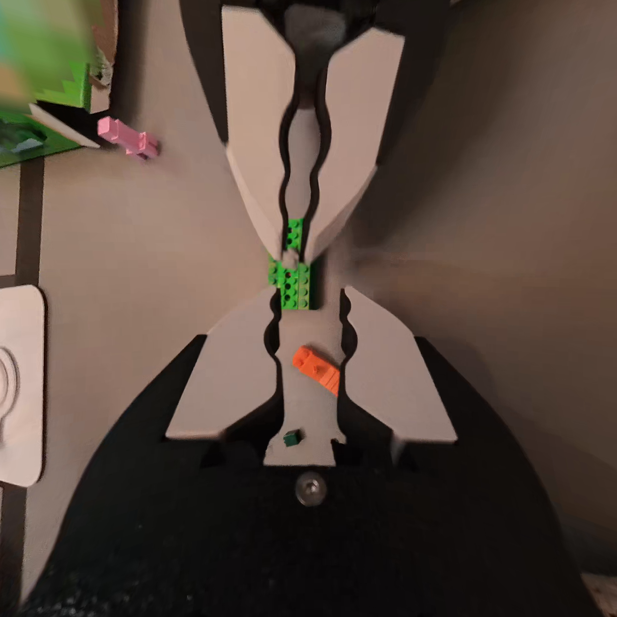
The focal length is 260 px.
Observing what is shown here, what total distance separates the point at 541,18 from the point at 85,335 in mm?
440

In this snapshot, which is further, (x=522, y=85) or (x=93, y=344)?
(x=93, y=344)

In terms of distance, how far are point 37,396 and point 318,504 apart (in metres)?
0.392

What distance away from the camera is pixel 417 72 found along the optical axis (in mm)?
97

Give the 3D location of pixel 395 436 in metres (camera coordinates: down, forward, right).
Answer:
(0.031, 0.063, 0.021)

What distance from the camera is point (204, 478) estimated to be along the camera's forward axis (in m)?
0.051

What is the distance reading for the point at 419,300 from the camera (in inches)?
6.70

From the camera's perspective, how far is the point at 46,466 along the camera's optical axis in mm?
285

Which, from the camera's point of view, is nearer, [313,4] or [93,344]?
[313,4]

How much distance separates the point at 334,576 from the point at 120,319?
0.292 m

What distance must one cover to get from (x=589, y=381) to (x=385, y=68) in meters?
0.184

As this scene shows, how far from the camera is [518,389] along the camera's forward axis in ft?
0.494

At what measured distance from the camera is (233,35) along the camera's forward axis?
0.300 ft

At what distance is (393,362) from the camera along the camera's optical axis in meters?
0.083

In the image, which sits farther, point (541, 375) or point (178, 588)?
point (541, 375)

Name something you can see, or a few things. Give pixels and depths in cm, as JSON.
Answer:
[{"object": "bright green studded plate assembly", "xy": [295, 287], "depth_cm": 18.1}, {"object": "green set box", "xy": [50, 133], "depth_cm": 26.2}, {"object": "orange brick separator", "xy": [315, 370], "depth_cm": 17.9}]

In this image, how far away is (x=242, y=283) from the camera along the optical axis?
0.214 meters

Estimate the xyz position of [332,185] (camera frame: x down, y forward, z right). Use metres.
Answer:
(-0.054, 0.112, 0.011)
